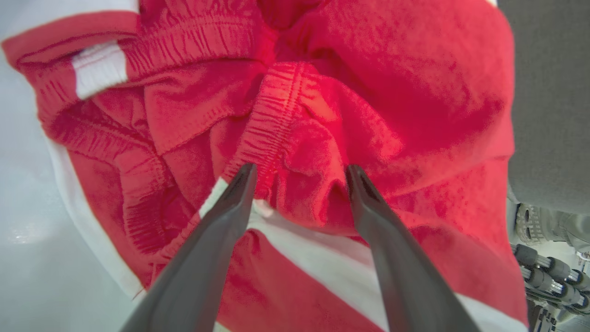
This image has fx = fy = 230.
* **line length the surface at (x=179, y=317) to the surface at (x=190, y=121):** 79 millimetres
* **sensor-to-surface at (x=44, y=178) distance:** 108 millimetres
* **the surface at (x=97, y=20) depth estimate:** 81 millimetres
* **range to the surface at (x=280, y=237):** 99 millimetres
